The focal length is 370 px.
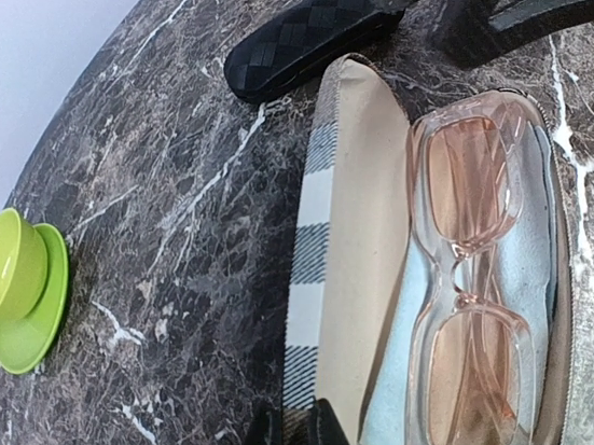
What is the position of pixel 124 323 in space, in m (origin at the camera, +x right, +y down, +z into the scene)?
(-0.128, 0.076, 0.248)

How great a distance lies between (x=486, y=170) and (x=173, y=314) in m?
0.207

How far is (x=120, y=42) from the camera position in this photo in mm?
455

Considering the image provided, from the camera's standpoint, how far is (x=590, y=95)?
188 mm

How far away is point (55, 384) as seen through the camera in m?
0.249

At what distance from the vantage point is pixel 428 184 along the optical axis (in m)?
0.131

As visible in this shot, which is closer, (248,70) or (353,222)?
(353,222)

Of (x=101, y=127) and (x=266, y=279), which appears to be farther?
(x=101, y=127)

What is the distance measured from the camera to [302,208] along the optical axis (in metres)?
0.102

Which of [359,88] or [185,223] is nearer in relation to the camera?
[359,88]

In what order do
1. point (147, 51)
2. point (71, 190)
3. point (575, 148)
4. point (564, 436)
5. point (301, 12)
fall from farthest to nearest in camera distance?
1. point (147, 51)
2. point (71, 190)
3. point (301, 12)
4. point (575, 148)
5. point (564, 436)

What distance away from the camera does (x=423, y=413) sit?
0.352ft

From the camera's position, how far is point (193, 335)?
22.3 centimetres

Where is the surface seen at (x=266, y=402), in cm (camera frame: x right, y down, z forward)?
(-1.6, 10.1, 19.1)

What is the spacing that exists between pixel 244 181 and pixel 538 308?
0.206m

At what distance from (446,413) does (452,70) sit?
224 mm

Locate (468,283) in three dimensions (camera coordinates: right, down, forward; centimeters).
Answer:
(5.6, 2.0, 11.1)

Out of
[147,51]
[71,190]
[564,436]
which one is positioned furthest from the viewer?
[147,51]

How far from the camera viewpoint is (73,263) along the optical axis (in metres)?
0.295

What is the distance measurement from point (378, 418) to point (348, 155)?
86 millimetres

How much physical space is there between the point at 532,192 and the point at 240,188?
7.55 inches

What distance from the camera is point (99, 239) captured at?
0.960ft
